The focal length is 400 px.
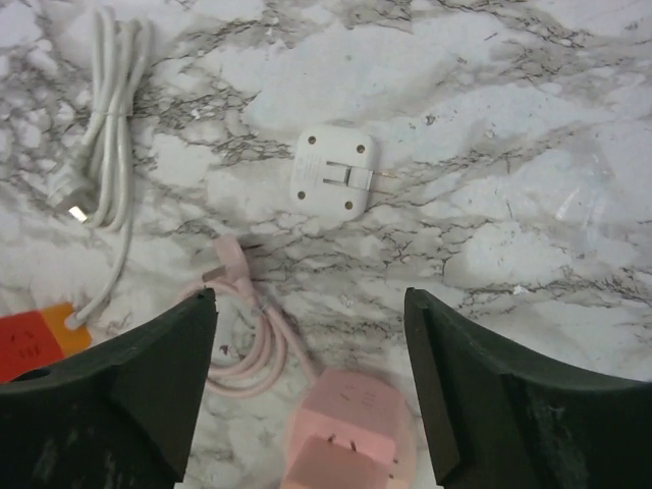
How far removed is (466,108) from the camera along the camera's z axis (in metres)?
0.27

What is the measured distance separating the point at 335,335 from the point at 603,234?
19.9 centimetres

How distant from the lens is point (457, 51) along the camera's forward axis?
271 mm

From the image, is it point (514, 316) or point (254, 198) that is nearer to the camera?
point (514, 316)

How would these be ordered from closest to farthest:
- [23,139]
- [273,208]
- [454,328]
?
[454,328], [273,208], [23,139]

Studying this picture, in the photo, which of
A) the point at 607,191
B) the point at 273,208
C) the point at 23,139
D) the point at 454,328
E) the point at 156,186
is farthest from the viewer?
the point at 23,139

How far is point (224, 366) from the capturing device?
34.1 cm

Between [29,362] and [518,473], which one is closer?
[518,473]

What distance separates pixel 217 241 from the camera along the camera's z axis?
0.30 meters

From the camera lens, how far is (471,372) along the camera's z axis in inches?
3.30

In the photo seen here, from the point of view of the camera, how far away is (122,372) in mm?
82

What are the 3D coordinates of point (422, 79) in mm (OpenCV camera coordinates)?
(65, -117, 278)

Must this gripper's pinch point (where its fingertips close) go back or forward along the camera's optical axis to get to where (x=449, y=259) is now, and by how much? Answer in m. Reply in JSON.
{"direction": "forward", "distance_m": 0.137}

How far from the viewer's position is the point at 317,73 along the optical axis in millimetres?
295

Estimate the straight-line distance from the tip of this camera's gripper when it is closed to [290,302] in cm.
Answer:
17.4

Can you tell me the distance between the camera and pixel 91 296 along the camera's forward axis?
1.209ft

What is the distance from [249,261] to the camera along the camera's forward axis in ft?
1.07

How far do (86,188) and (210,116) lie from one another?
0.12 metres

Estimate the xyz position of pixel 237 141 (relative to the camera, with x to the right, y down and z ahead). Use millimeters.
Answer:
(-72, -84, 316)

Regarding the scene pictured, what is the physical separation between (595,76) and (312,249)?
0.22 metres

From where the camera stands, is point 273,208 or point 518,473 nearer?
point 518,473

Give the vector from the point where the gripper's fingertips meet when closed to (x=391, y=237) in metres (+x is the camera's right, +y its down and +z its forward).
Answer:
(0.052, -0.026, 0.146)

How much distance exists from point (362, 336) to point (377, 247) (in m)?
0.07

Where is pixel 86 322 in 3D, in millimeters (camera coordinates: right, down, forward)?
(-229, 71, 372)

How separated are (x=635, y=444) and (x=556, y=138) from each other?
0.868ft

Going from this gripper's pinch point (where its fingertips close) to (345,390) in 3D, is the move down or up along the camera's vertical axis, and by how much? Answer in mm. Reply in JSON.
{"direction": "down", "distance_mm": 75}

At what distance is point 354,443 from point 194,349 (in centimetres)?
13.6
